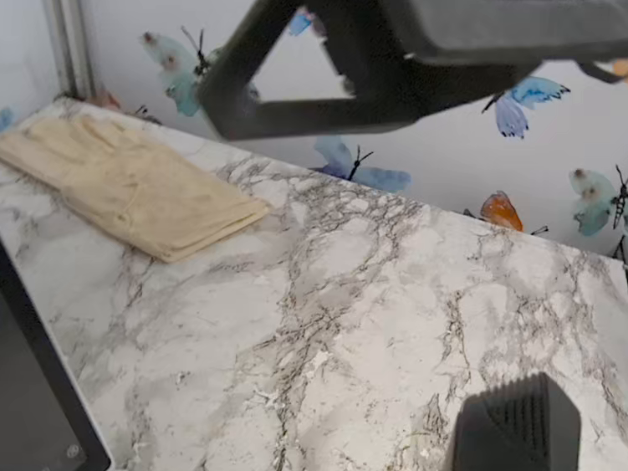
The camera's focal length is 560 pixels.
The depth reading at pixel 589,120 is 25 inches.
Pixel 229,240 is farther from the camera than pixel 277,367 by 5 inches.
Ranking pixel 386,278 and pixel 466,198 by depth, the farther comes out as pixel 466,198.
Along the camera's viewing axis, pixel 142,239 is 23 inches out.
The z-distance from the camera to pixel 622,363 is 20 inches.
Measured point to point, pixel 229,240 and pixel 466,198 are 13 inches apart.
